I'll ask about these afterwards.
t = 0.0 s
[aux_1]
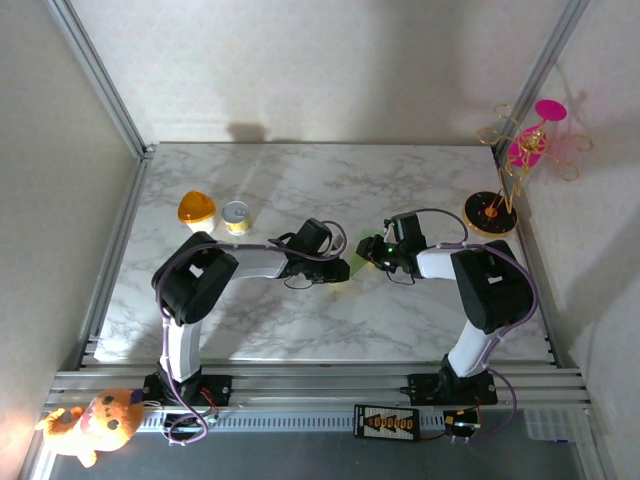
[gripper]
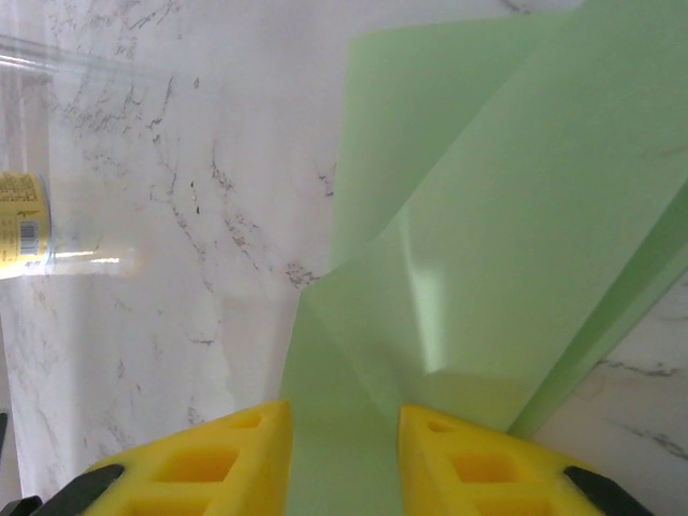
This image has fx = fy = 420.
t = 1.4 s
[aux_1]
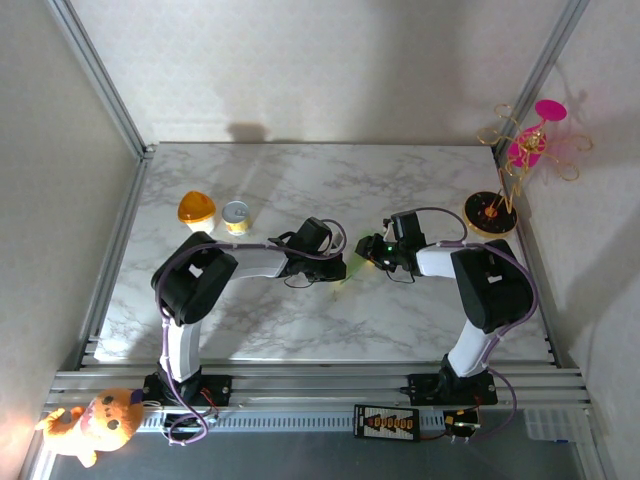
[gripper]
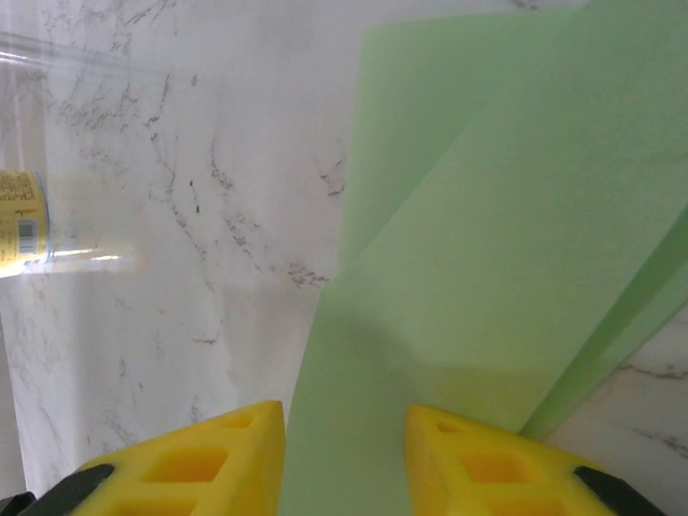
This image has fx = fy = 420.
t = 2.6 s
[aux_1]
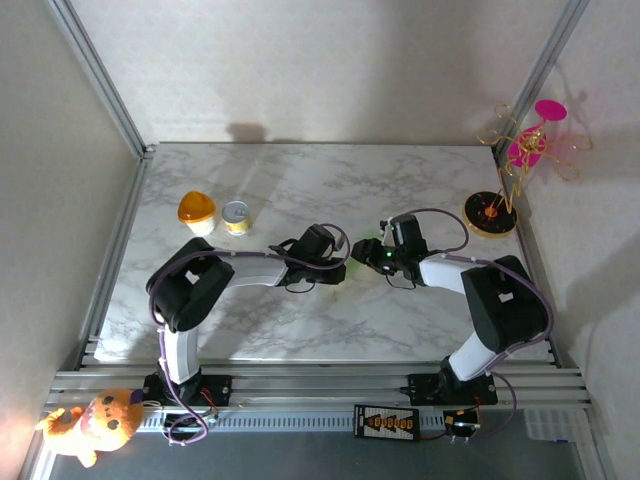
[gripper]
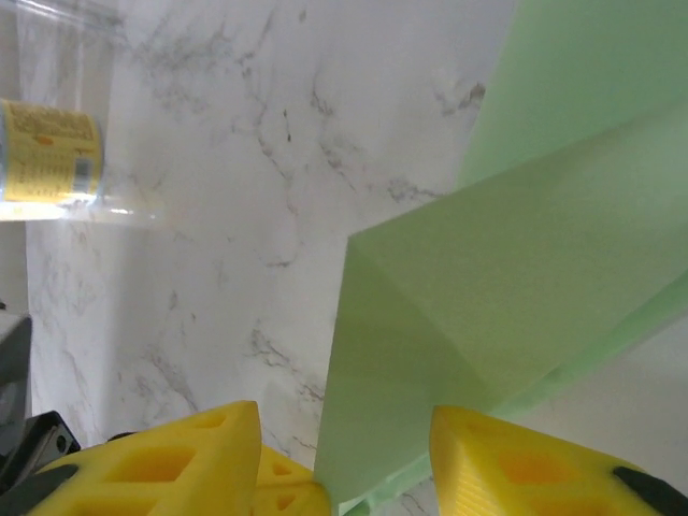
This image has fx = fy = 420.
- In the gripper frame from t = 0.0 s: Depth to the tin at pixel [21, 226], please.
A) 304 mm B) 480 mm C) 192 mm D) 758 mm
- A)
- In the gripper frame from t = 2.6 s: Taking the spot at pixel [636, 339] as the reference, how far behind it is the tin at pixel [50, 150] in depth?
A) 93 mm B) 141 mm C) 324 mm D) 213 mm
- D)
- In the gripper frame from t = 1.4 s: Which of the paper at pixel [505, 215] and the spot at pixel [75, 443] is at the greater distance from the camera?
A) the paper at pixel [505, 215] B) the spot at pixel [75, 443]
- B)
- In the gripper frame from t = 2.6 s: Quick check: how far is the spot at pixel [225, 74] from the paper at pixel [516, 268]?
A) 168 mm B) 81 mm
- A)
